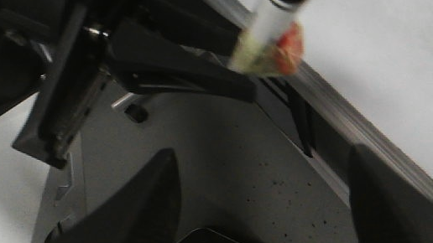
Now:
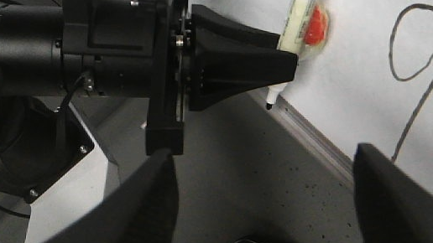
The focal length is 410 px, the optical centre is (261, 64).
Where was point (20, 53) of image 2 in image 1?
moved
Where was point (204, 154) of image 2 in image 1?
[174, 142]
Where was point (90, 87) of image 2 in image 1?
moved
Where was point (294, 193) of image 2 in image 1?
[261, 189]
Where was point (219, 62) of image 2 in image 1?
moved
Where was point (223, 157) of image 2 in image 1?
[193, 146]
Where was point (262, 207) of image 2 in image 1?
[226, 200]
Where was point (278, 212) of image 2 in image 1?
[242, 206]
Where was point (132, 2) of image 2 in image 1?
moved
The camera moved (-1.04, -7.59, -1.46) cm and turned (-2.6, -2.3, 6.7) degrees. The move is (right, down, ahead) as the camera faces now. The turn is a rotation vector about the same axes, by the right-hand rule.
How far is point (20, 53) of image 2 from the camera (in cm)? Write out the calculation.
Match in image 1: it moved, so can't triangulate
Estimated depth ≈ 23.0 cm
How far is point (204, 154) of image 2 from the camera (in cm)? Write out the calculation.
Match in image 1: (174, 142)
Lens distortion: small
Without the rotation = (174, 142) rotated by (2.6, 2.3, -6.7) degrees = (200, 131)
Shift in y = 131 - 154 = -23 px
Pixels from centre = 131 - 64 = 67 px
Depth = (focal length · move down - pixels from centre · move ahead) / shift = (410 · (-7.59) - 67 · (-1.46)) / (-23) = (-3111.9 - (-97.82)) / (-23) = -3014.08 / (-23) = 131.0 cm
